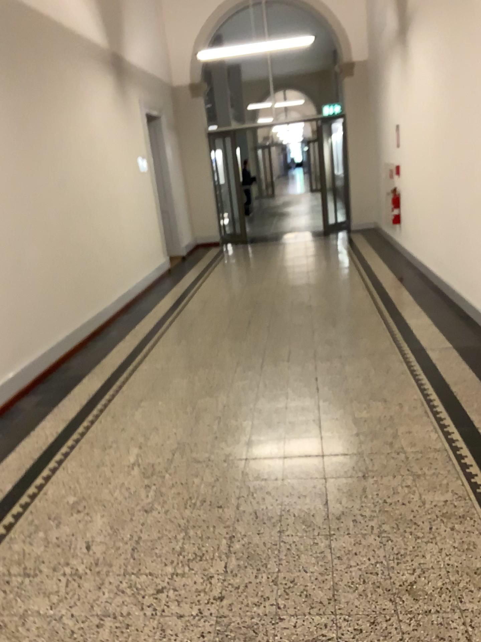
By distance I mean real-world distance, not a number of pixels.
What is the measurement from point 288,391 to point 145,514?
1.39 m

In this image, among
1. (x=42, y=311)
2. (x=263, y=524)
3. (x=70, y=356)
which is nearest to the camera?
(x=263, y=524)

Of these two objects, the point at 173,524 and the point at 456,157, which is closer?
the point at 173,524

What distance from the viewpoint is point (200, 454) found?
9.51ft

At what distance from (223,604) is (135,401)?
75.9 inches

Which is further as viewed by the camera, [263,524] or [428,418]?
[428,418]

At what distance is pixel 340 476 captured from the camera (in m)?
2.54

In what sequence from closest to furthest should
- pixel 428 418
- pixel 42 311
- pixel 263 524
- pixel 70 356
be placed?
pixel 263 524 < pixel 428 418 < pixel 42 311 < pixel 70 356

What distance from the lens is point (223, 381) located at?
150 inches

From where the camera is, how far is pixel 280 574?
1996mm

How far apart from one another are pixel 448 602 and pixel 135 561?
1.17 meters

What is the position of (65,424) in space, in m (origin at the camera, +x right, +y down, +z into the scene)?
(-1.12, 0.67, 3.44)

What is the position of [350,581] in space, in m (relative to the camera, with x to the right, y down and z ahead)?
(0.39, 0.93, 1.92)

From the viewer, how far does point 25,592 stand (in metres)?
2.06

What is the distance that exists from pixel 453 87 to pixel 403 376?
2.66 m

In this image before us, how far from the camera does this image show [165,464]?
2842 mm

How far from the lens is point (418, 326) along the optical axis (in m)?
4.47

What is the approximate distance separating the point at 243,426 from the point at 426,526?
1.25 metres

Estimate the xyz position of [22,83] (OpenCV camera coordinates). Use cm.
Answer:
(-181, -195, 447)

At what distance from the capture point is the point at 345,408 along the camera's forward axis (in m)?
3.22

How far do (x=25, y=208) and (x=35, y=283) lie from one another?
61 centimetres

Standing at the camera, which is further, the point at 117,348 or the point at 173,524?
the point at 117,348

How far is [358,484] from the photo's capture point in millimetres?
2469
